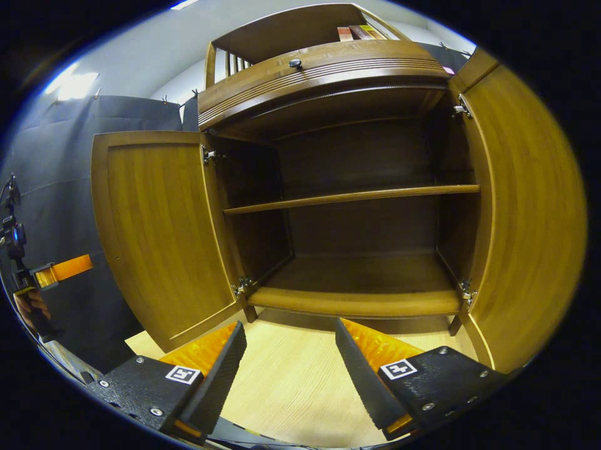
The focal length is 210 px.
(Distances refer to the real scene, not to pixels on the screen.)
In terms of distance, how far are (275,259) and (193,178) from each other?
0.422 meters

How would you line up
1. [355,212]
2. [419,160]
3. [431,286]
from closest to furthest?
[431,286]
[419,160]
[355,212]

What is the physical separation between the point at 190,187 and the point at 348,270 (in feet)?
1.752

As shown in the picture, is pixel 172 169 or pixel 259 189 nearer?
pixel 172 169

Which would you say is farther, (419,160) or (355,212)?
(355,212)

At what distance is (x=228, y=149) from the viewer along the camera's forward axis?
0.493 meters

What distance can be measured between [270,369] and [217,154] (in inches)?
24.11

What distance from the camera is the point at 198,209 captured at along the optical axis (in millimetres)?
437

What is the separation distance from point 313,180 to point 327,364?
632 millimetres

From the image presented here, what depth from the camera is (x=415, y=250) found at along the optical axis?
2.039 feet

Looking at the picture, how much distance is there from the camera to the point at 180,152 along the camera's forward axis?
14.95 inches

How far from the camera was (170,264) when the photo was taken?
368 mm

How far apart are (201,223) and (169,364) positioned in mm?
426

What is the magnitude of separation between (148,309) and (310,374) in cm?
38.6

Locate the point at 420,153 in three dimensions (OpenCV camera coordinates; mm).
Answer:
(389, -259, 518)

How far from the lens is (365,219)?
67.2 centimetres

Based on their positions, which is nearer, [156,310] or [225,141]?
[156,310]

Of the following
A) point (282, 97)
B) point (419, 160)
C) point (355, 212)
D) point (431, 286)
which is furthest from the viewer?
point (355, 212)

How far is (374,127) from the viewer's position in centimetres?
54.8

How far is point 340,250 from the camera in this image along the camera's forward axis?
74.2cm

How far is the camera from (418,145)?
0.511m

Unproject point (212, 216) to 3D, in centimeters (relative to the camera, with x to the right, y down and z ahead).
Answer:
(-21.6, -2.5, 45.9)

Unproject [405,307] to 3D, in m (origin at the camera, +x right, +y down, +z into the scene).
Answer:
(0.238, 0.203, 0.361)
